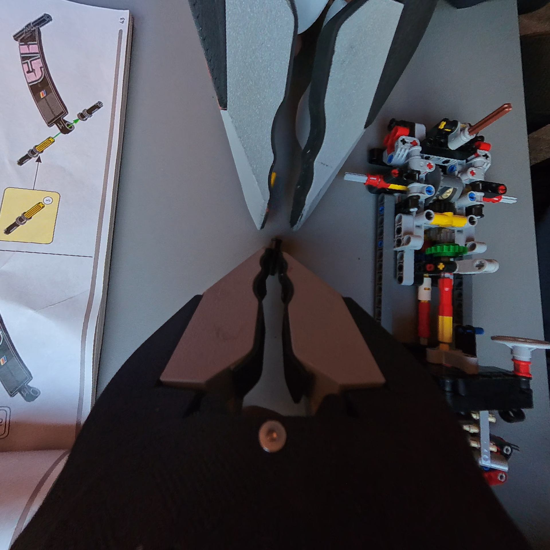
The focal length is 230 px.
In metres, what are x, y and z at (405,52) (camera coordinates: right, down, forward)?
(0.054, -0.092, 0.096)

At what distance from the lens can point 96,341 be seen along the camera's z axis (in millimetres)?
130

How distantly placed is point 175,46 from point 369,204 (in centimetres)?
16.7

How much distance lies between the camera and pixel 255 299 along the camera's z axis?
3.69 inches

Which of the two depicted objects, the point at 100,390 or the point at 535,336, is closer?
the point at 100,390

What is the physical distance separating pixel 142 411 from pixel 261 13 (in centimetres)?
13.1

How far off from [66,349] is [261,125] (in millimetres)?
153

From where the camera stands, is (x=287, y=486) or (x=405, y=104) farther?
(x=405, y=104)

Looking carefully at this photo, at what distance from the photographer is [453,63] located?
0.190m

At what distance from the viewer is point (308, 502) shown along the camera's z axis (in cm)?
4.1

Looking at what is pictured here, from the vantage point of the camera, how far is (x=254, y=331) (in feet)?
0.261

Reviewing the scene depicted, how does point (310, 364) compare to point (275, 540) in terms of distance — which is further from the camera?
point (310, 364)

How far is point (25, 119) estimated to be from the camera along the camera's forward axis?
0.130 m

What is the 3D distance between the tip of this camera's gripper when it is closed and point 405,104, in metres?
0.158

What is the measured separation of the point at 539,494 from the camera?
0.178 m

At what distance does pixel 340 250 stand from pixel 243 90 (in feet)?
0.355

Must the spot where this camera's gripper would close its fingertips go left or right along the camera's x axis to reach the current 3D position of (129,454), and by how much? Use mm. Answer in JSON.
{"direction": "left", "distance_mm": 29}

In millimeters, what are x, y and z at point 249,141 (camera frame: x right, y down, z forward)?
(-12, -61, 105)

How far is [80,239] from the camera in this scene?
0.131 metres

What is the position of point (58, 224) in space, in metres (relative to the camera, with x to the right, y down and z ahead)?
(-0.122, -0.028, 0.130)

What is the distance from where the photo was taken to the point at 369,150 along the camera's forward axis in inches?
6.77

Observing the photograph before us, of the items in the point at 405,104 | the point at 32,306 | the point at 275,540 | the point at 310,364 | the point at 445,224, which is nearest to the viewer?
the point at 275,540

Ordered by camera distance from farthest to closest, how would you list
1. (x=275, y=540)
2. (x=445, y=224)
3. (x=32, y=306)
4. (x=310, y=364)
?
1. (x=445, y=224)
2. (x=32, y=306)
3. (x=310, y=364)
4. (x=275, y=540)

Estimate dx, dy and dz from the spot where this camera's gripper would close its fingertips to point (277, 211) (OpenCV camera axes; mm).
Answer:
(2, -28, 4)

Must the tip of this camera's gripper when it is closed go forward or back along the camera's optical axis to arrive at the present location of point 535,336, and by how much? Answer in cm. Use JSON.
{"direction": "forward", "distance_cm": 3.5}

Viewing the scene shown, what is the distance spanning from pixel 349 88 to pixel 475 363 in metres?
0.154

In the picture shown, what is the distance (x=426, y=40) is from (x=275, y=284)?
0.233m
